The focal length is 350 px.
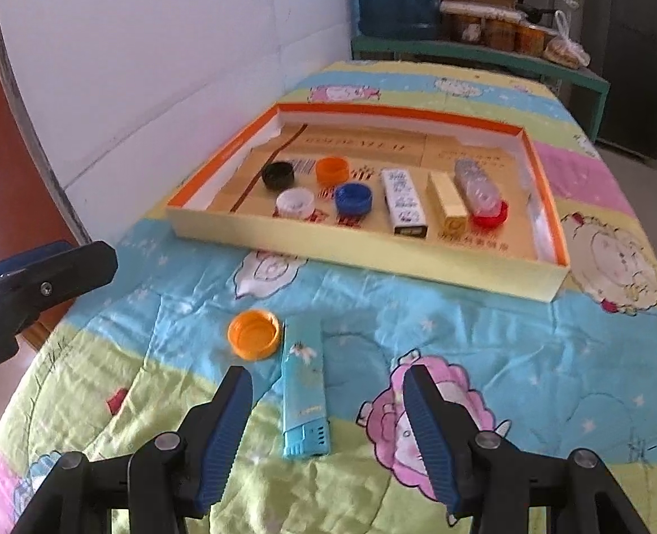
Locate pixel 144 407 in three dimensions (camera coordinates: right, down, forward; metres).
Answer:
(-0.110, 0.082, 0.174)

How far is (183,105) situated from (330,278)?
0.912ft

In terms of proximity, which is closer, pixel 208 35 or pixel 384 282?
pixel 384 282

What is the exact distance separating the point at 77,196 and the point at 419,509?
0.331 m

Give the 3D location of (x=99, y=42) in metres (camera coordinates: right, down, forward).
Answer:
(-0.202, -0.202, 0.209)

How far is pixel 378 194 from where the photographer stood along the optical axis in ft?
0.954

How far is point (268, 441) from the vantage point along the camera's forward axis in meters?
0.160

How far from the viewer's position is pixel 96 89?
0.226 m

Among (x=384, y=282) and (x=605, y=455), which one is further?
(x=384, y=282)

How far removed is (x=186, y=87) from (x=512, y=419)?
43.2cm

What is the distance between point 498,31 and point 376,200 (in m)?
0.963

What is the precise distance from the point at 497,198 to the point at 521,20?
3.197 ft

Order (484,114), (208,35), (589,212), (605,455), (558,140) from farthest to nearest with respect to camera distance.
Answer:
(484,114) → (558,140) → (208,35) → (589,212) → (605,455)

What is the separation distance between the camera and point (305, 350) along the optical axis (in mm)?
188

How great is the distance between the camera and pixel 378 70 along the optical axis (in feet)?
2.042

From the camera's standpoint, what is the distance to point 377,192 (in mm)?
292

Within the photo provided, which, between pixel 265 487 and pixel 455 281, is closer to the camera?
pixel 265 487

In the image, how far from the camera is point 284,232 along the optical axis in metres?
0.234

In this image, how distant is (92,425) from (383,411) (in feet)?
0.585

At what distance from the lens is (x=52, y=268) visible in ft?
0.334

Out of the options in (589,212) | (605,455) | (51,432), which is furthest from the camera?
(589,212)

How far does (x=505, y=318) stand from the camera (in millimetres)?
197

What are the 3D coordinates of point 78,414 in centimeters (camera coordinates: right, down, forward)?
(-16.4, 9.4, 16.8)
